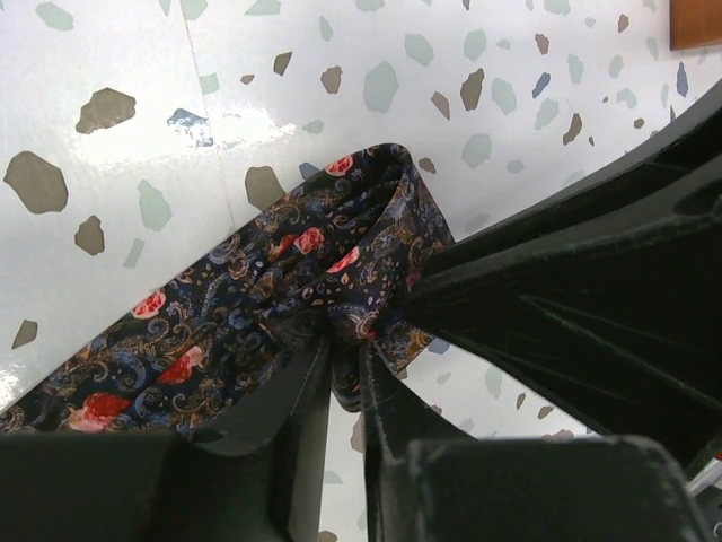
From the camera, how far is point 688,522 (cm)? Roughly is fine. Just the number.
3
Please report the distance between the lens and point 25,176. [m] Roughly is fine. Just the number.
0.13
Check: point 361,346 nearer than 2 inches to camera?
nope
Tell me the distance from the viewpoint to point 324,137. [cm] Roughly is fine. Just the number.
18
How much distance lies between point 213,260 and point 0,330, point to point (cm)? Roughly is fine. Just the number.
7
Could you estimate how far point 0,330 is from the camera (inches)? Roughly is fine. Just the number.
5
